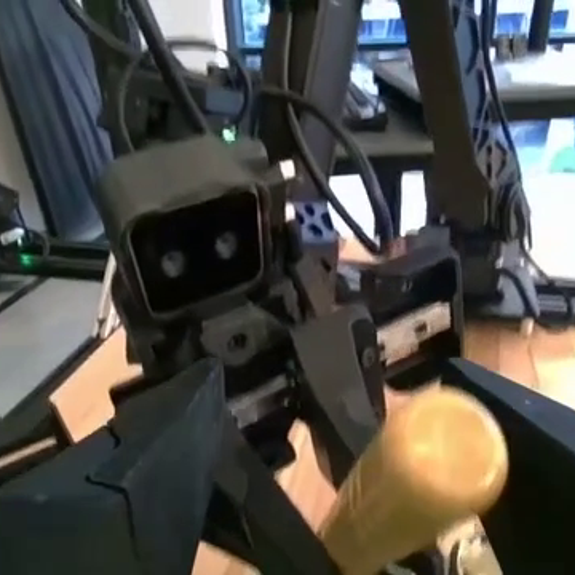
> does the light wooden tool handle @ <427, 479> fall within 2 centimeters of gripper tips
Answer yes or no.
no
